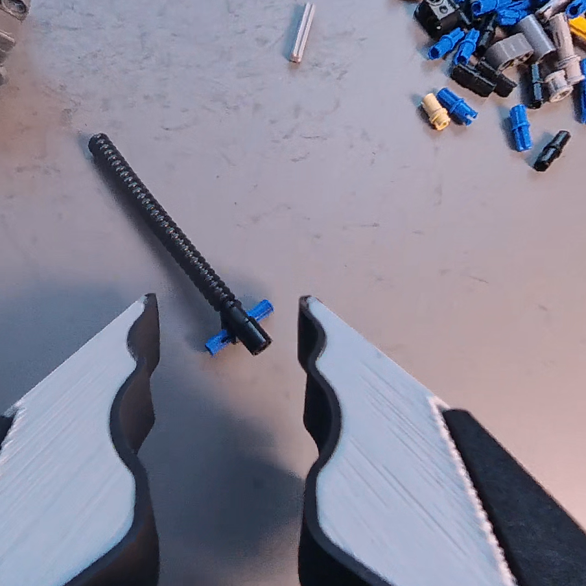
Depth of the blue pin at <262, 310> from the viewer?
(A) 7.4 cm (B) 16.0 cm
(B) 16.0 cm
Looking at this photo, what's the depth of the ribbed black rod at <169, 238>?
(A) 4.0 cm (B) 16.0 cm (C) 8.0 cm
(B) 16.0 cm
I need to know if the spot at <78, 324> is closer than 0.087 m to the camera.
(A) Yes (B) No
(B) No
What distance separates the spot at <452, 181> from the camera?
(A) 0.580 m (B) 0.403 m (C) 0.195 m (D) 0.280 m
(C) 0.195 m
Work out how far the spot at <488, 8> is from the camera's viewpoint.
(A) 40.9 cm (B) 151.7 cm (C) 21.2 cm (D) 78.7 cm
(C) 21.2 cm
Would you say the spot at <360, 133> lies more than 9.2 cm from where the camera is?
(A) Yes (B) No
(A) Yes
